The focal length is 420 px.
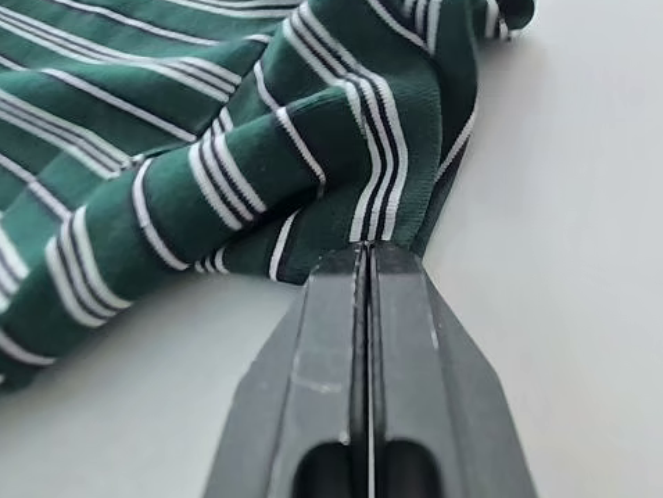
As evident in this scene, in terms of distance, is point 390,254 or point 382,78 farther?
point 382,78

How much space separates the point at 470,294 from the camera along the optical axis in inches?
4.19

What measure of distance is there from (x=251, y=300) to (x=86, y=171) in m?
0.069

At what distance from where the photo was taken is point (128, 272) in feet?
0.371

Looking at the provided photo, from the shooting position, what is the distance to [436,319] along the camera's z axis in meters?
0.064

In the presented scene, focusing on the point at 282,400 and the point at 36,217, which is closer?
the point at 282,400

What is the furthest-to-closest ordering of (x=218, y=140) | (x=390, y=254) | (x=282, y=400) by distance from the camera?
1. (x=218, y=140)
2. (x=390, y=254)
3. (x=282, y=400)

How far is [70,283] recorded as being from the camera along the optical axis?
0.115 metres

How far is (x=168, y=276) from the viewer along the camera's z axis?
0.117m

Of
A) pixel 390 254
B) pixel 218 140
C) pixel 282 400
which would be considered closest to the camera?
pixel 282 400

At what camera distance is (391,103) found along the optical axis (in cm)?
10.5

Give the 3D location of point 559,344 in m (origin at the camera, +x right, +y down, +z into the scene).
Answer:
(0.053, 0.022, 0.095)

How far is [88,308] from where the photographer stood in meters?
0.117

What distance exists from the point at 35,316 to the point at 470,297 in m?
0.115

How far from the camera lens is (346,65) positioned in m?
0.115

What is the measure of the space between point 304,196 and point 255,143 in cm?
1.8

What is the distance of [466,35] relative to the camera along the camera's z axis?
4.26 inches

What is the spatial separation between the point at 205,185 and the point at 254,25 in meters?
0.070

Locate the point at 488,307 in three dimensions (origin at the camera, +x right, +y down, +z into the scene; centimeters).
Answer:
(3.9, 1.5, 10.3)

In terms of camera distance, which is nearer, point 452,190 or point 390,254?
point 390,254

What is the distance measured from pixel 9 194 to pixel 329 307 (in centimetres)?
13.3

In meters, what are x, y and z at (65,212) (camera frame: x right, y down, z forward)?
(-0.078, -0.011, 0.130)

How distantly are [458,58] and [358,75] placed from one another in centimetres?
2.7
